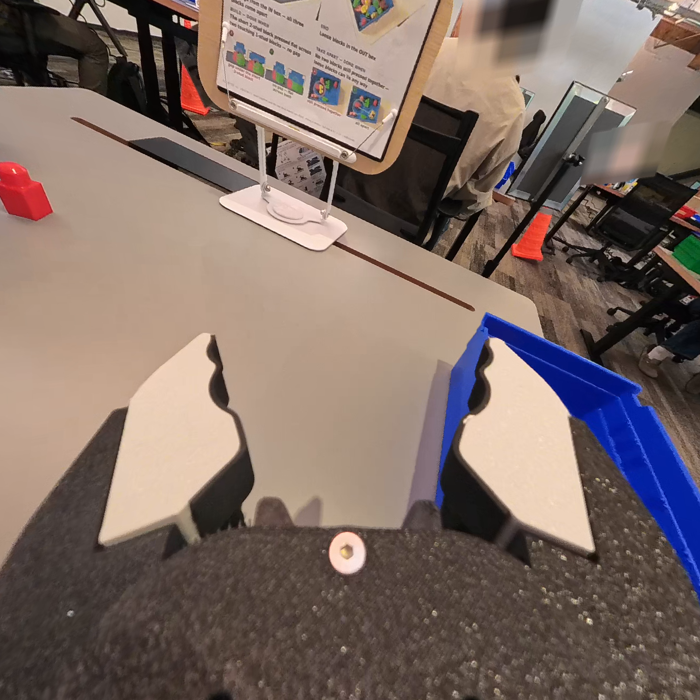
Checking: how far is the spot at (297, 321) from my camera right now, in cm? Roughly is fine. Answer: 41 centimeters
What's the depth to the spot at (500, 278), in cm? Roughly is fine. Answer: 264 centimeters
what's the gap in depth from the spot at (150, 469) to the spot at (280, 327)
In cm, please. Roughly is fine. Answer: 33 centimeters
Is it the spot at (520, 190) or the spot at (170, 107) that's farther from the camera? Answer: the spot at (170, 107)
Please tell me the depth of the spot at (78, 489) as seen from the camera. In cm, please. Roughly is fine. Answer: 6 centimeters
